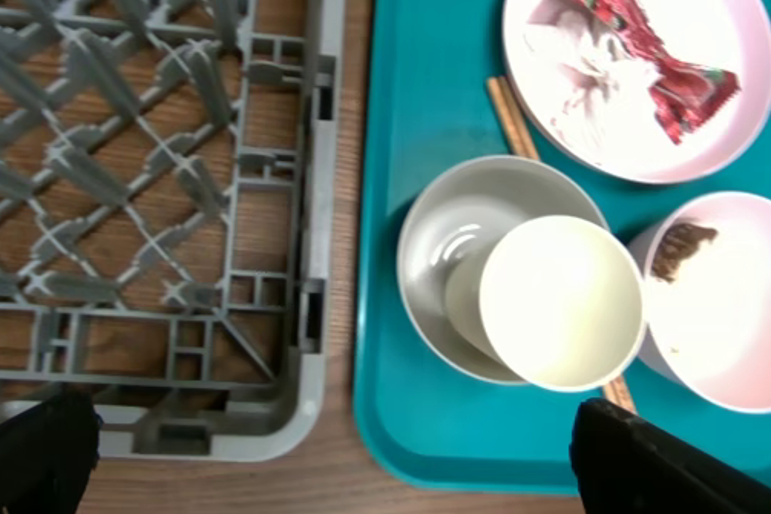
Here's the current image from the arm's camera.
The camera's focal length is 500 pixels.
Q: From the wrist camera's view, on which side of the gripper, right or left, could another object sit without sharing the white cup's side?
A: left
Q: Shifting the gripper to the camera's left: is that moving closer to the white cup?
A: no
